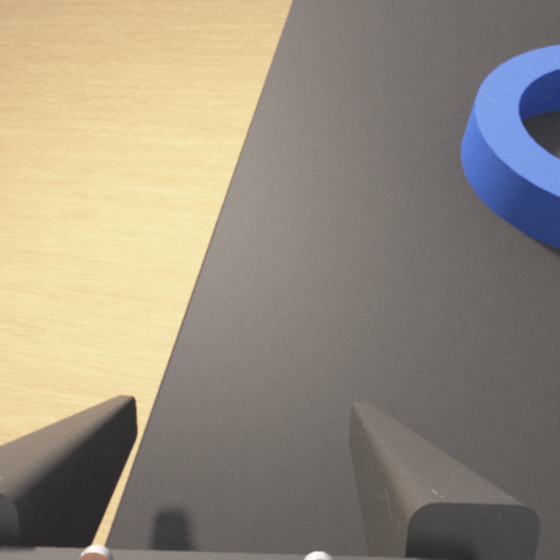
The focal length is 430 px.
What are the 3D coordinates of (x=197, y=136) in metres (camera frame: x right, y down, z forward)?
(-0.258, -0.450, 1.363)

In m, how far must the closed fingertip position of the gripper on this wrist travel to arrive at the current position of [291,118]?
0.167

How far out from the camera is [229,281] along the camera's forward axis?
0.593ft

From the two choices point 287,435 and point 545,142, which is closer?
point 287,435

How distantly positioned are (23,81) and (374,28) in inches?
70.92

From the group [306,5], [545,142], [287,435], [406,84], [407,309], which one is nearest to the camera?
[287,435]

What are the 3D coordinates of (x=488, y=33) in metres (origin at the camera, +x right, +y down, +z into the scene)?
(0.126, -0.148, 0.262)

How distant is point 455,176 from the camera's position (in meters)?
0.201

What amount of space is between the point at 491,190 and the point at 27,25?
91.70 inches

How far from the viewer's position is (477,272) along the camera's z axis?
0.172m

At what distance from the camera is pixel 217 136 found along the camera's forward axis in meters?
1.353

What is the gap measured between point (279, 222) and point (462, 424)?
0.356ft

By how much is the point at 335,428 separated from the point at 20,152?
158.9 centimetres

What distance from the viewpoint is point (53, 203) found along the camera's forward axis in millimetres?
1257

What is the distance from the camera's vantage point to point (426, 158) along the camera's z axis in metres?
0.209

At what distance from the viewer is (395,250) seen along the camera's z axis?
0.181 metres

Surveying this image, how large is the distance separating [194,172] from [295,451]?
121.8 centimetres

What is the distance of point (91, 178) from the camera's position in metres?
1.301

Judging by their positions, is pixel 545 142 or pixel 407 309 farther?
pixel 545 142

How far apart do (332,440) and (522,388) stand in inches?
2.61

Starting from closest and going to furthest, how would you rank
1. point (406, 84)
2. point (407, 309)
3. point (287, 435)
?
point (287, 435)
point (407, 309)
point (406, 84)

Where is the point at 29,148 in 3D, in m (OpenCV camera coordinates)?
(-0.812, -0.426, 1.409)

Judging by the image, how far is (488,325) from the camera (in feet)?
0.522

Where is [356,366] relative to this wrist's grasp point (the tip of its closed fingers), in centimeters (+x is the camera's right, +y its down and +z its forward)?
(3.8, -1.1, 2.5)
